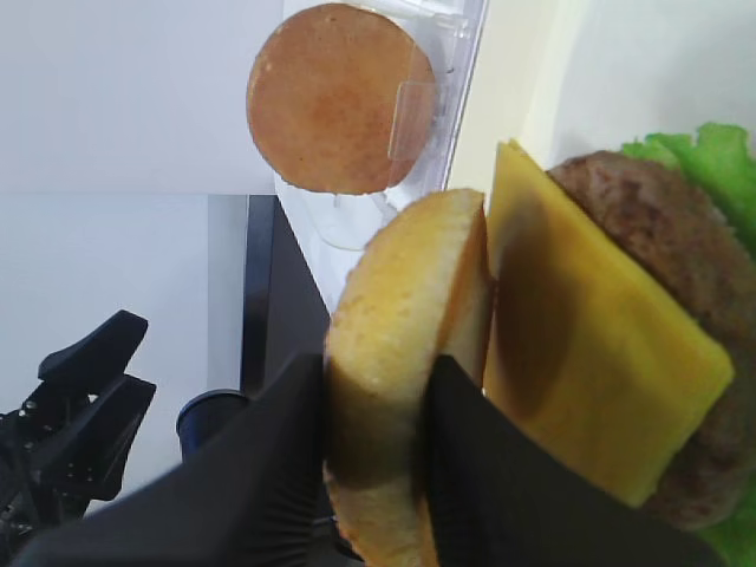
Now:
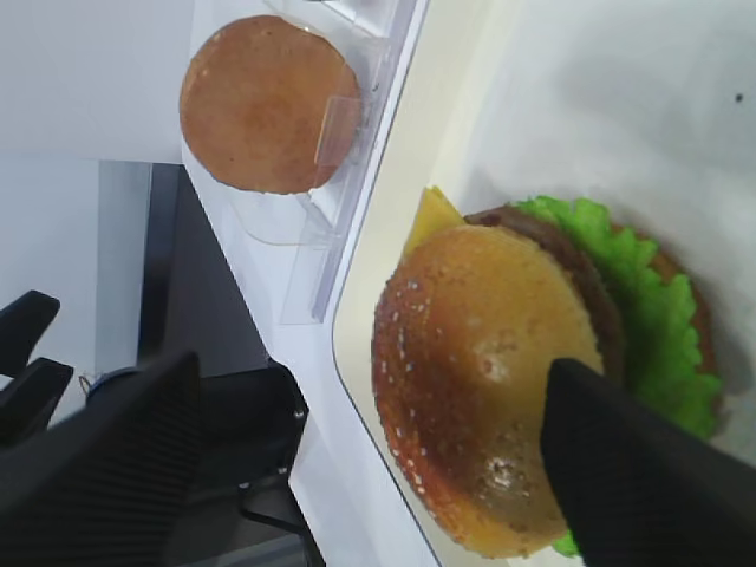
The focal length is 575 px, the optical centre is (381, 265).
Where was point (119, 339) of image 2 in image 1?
[226, 372]
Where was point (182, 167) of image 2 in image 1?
[276, 197]
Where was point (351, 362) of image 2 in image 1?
hidden
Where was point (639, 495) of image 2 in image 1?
on the gripper
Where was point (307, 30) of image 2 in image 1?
[373, 11]
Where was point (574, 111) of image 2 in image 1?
[689, 36]
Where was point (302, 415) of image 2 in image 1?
hidden
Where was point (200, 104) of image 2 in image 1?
[265, 101]
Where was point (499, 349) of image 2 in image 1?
moved
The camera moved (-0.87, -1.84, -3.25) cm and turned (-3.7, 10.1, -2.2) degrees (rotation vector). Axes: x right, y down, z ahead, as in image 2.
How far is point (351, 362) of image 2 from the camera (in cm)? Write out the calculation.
Same point in image 1: hidden, so can't triangulate
Depth by eye ~ 31.3 cm
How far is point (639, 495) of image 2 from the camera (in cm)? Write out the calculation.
Same point in image 1: it moves with the camera, so can't triangulate
Depth by eye ~ 8.3 cm
